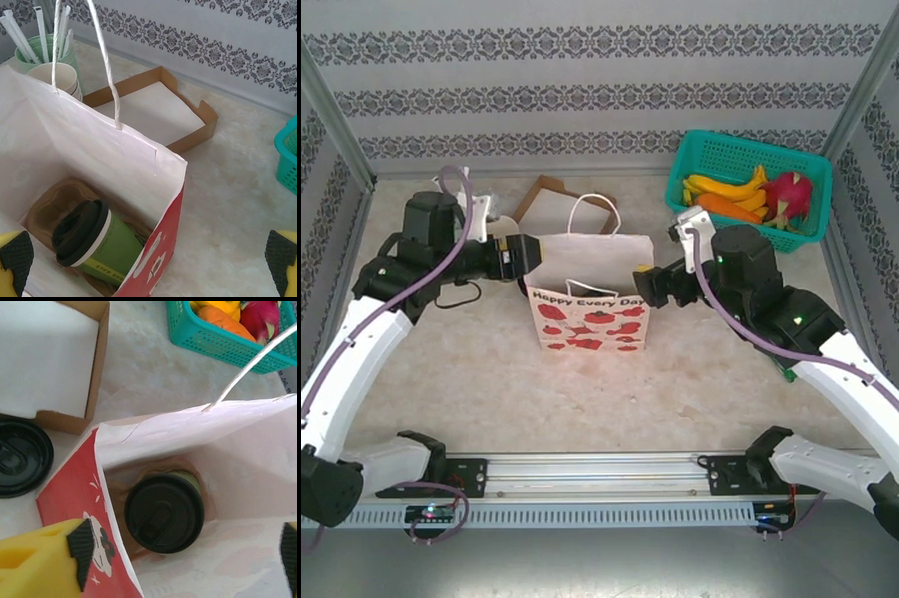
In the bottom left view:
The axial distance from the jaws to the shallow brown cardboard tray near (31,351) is 31.0 cm.
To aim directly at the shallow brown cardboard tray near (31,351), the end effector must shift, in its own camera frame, up.
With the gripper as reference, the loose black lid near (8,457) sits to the left.
